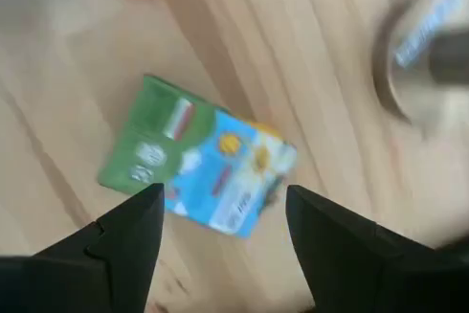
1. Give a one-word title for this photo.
Gripper
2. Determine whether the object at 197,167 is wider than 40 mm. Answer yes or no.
Yes.
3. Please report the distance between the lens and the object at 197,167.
190 mm.
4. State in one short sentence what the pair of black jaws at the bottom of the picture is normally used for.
They are used for grasping and holding objects.
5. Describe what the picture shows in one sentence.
A blurry view past two black gripper fingers shows a colorful green and blue packet lying on a light wooden surface, with part of a metallic-looking object at the upper right.
